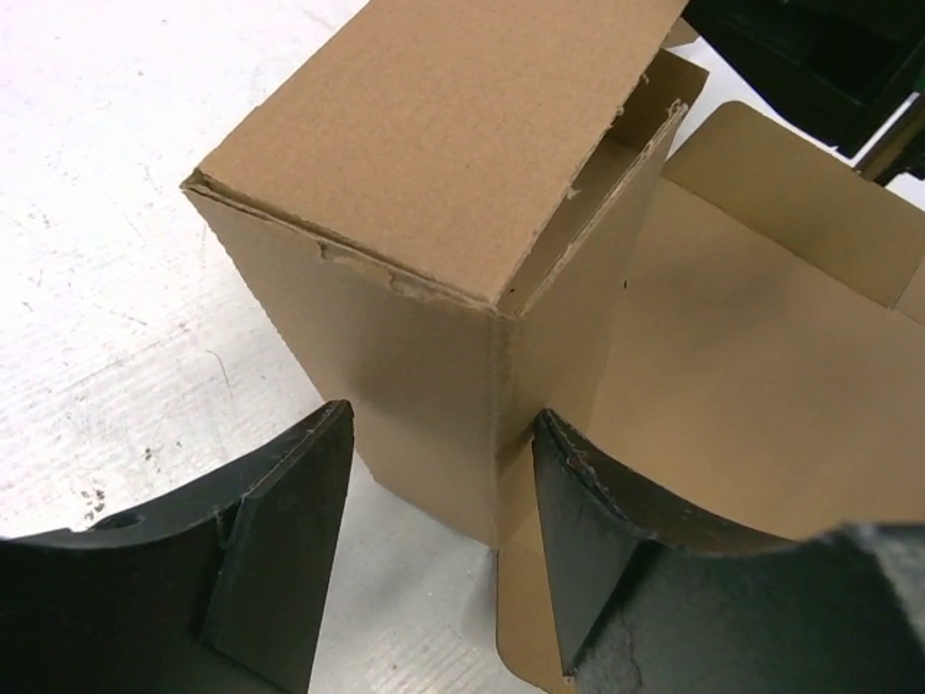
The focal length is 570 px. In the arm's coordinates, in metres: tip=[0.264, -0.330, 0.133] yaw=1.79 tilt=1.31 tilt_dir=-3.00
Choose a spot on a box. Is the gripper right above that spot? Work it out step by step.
Box: at (428, 206)
Going straight down, the gripper lands at: (429, 432)
Gap right in the picture ≈ -0.018 m
Gap up in the picture ≈ 0.015 m
Picture right, in the arm's axes = (cos(yaw), sin(yaw)) = (cos(1.79), sin(1.79)) = (-0.217, 0.976)
Picture up, in the arm's axes = (-sin(yaw), cos(yaw)) = (-0.976, -0.217)
Move = gap right · picture right + gap up · picture up = -0.018 · (-0.217, 0.976) + 0.015 · (-0.976, -0.217) = (-0.011, -0.021) m
Goal = tip + move = (0.264, -0.330) + (-0.011, -0.021) = (0.253, -0.351) m
Distance to move = √((-0.011)² + (-0.021)²) = 0.024 m
Lined up (within 0.02 m)? 0.024 ≥ 0.02, so no
